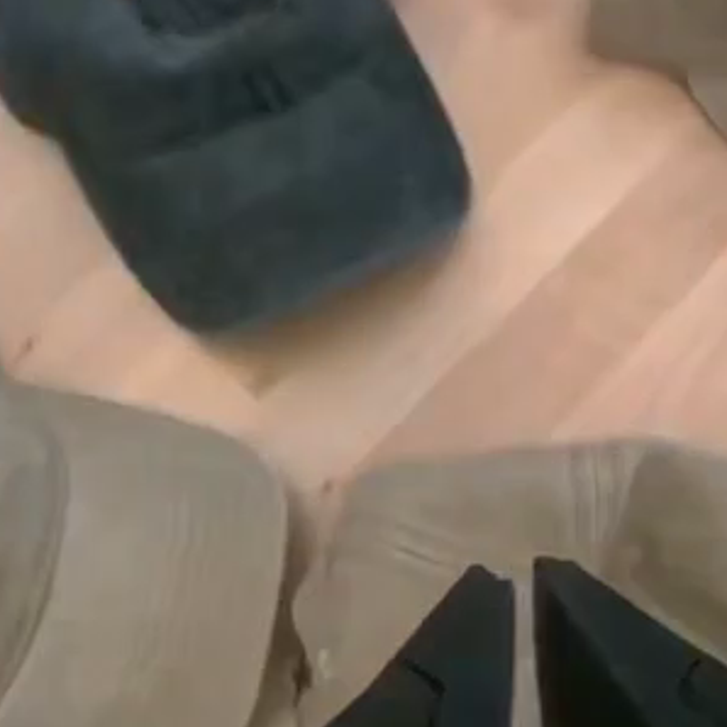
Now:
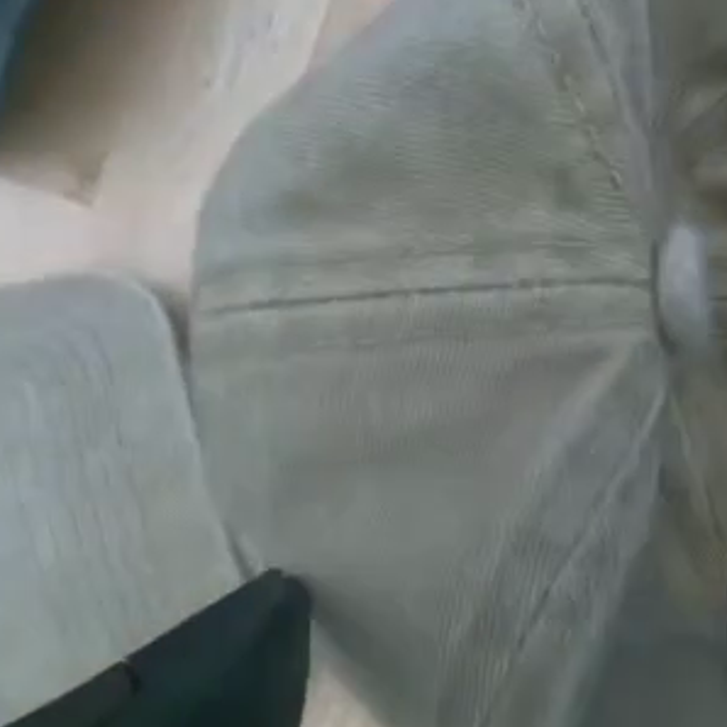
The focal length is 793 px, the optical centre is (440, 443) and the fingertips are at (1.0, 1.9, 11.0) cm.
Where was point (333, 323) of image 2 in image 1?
[432, 573]
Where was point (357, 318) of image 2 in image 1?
[444, 576]
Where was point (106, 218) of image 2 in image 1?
[264, 412]
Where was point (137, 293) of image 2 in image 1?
[272, 473]
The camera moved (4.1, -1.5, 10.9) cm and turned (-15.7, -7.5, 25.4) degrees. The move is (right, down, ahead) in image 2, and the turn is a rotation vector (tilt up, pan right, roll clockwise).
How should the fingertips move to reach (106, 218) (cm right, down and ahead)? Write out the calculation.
Same point in image 1: (264, 412)
Lens distortion: small
Corrected for the turn = (264, 412) rotated by (15.7, 7.5, -25.4) degrees = (319, 255)
Disparity in x = 319 − 106 = 213 px
Pixels from centre = 319 − 440 = -121 px
Depth = (focal length × move right − pixels from centre × move ahead) / disparity = (793 × 4.1 − (-121) × 10.9) / 213 = (3251.3 − (-1318.9)) / 213 = 4570.2 / 213 = 21.5 cm
Right of the camera = (x − centre x) × depth / focal length = (106 − 440) × 21.5 / 793 = -9.1 cm
Down from the camera = (y − centre y) × depth / focal length = (218 − 443) × 21.5 / 793 = -6.1 cm
From the fingertips = (right, down, depth) − fingertips = (-9.1, -6.1, 21.5) − (1.0, 1.9, 11.0) = (-10.1, -8.0, 10.5) cm
Would closing now pinch that exact spot? no
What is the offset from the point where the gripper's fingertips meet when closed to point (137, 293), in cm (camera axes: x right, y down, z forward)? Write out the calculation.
Same point in image 1: (272, 473)
Lens distortion: small
Corrected for the turn = (272, 473) rotated by (15.7, 7.5, -25.4) degrees = (355, 308)
Disparity in x = 355 − 137 = 218 px
Pixels from centre = 355 − 440 = -85 px
Depth = (focal length × move right − pixels from centre × move ahead) / disparity = (793 × 4.1 − (-85) × 10.9) / 218 = (3251.3 − (-926.5)) / 218 = 4177.8 / 218 = 19.2 cm
Right of the camera = (x − centre x) × depth / focal length = (137 − 440) × 19.2 / 793 = -7.3 cm
Down from the camera = (y − centre y) × depth / focal length = (293 − 443) × 19.2 / 793 = -3.6 cm
From the fingertips = (right, down, depth) − fingertips = (-7.3, -3.6, 19.2) − (1.0, 1.9, 11.0) = (-8.3, -5.5, 8.2) cm
Would closing now pinch that exact spot? no
